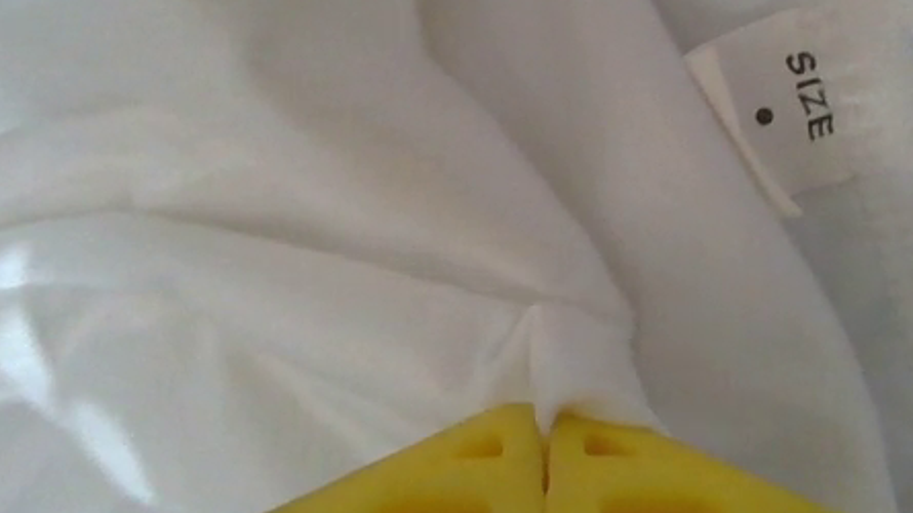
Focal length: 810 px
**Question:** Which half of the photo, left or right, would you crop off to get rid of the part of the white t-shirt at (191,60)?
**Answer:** left

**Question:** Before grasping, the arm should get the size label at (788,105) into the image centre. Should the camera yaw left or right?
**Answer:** right

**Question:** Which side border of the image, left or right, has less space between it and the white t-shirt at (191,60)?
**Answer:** left

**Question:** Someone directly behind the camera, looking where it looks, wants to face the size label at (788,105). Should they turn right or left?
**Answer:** right

